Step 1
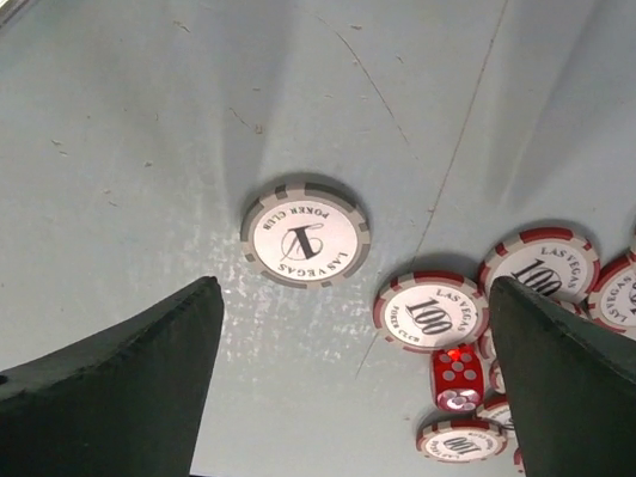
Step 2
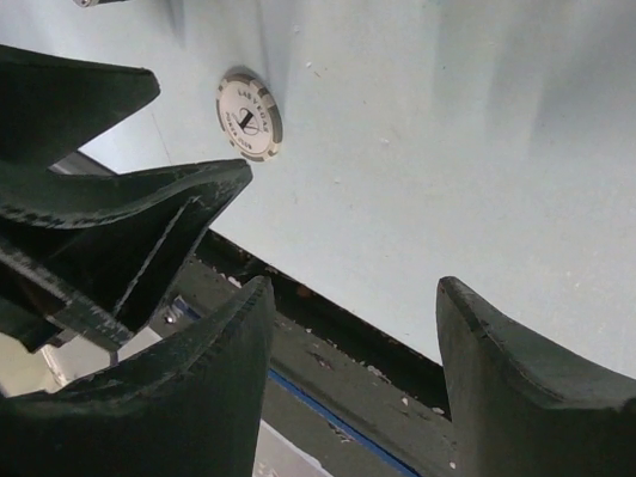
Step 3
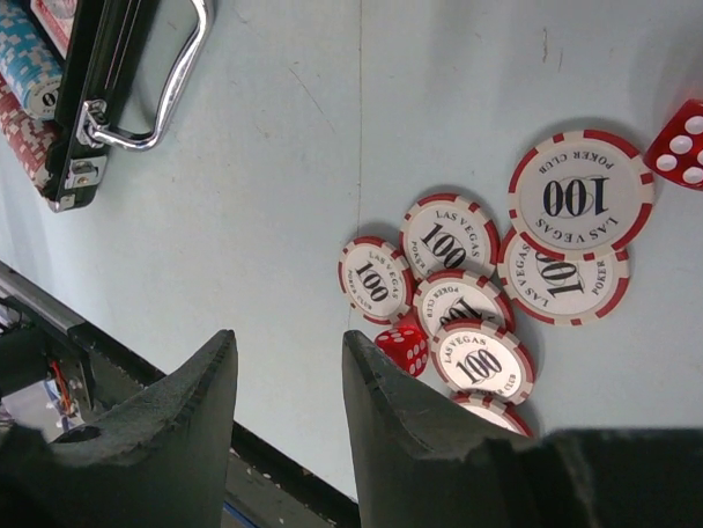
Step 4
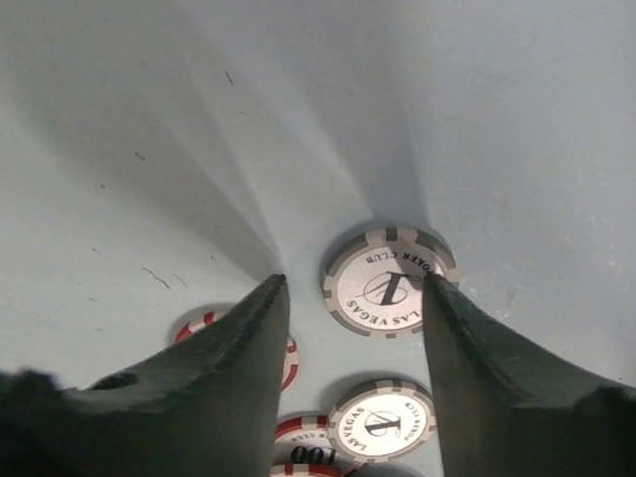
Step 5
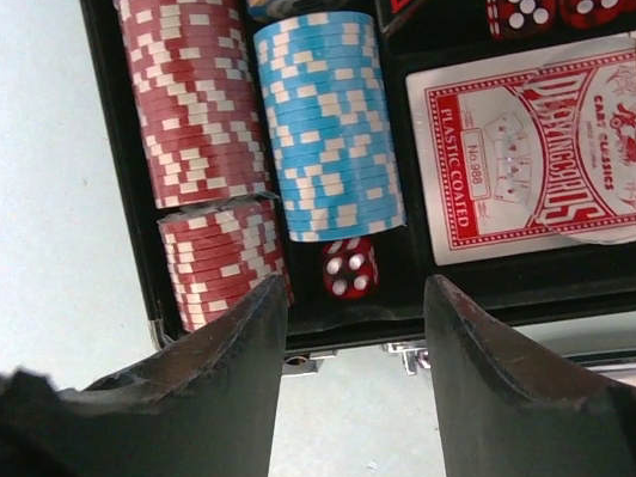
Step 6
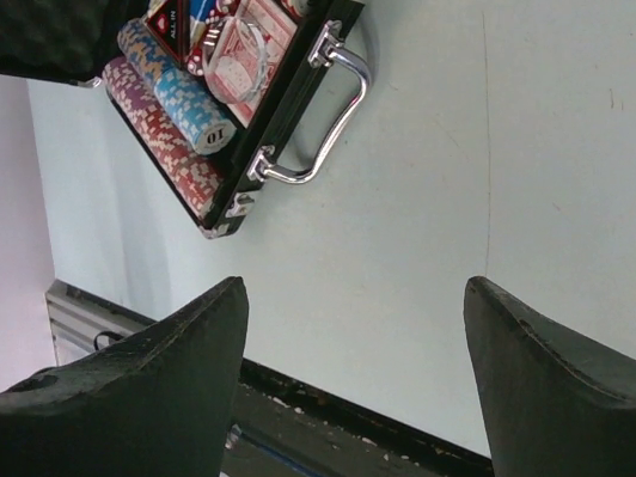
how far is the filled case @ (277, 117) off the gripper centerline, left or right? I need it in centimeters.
Left by 5.4 cm.

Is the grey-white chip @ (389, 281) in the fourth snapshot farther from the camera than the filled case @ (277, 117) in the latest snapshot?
No.

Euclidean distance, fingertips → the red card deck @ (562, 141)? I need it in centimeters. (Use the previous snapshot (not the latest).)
About 8.1 cm.

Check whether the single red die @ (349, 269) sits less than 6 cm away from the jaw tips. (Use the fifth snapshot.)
Yes.

